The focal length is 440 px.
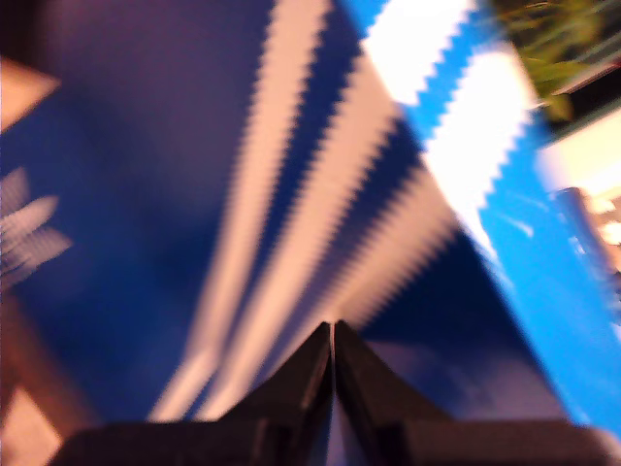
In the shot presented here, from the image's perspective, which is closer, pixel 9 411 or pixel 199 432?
pixel 199 432

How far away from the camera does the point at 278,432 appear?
65 millimetres

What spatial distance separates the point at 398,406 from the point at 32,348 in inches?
11.06

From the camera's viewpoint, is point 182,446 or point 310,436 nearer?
point 182,446

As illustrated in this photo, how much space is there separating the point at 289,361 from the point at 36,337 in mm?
246

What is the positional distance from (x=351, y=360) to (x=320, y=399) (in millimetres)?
11

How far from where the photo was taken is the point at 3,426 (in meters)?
0.258

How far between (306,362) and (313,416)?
0.013 m

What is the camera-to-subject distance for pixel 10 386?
270 mm

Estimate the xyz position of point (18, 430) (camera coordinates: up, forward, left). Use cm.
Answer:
(-11.4, 26.4, 18.2)

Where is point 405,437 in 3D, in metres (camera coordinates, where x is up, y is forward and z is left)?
(-0.025, 0.056, -0.011)

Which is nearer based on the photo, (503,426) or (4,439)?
(503,426)

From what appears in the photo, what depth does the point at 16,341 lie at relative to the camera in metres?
0.276

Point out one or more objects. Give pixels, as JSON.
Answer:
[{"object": "striped lid", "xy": [244, 194]}]

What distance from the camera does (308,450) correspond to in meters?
0.088

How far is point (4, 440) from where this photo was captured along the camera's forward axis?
0.255 meters

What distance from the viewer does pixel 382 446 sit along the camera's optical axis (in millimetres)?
68

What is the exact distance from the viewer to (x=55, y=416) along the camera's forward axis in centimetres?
28.2
